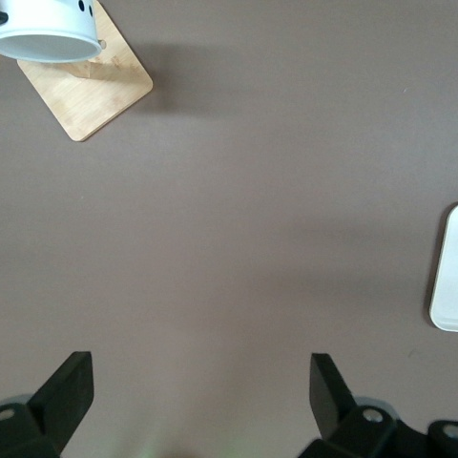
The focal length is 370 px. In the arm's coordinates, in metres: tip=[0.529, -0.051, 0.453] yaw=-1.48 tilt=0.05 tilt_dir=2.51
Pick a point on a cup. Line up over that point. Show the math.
Cup: pixel (37, 31)
Going straight down, the gripper lands at: (227, 235)
Error right in the image ≈ -0.147 m
Error up in the image ≈ 0.213 m
Image right, in the arm's axes = (cos(yaw), sin(yaw)) = (cos(-1.48), sin(-1.48)) = (0.091, -0.996)
Image up, in the arm's axes = (-sin(yaw), cos(yaw)) = (0.996, 0.091)
Move = error right · image right + error up · image up = -0.147 · (0.091, -0.996) + 0.213 · (0.996, 0.091) = (0.199, 0.166) m
New position = tip + move = (0.529, -0.051) + (0.199, 0.166) = (0.728, 0.115) m
Length of the move = √(0.199² + 0.166²) = 0.259 m
Lined up before moving (within 0.02 m)? 0.259 ≥ 0.02, so no
